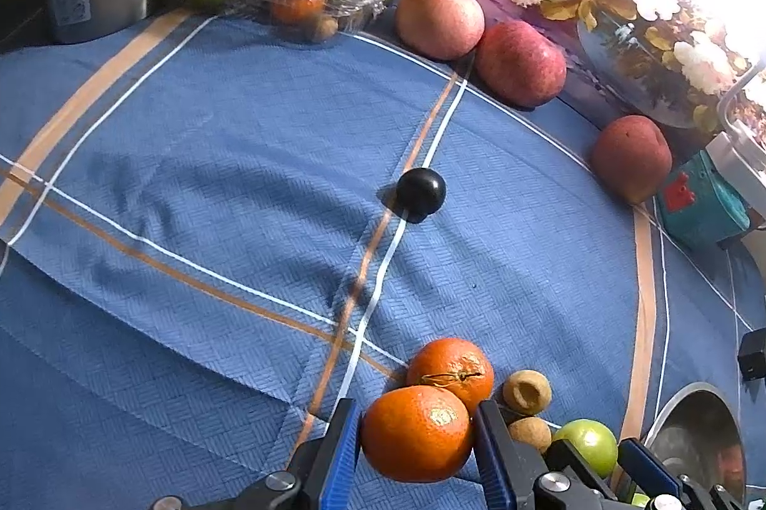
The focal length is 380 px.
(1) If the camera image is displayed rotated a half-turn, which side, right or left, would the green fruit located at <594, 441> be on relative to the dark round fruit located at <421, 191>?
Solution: left
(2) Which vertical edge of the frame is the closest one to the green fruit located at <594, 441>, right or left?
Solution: right
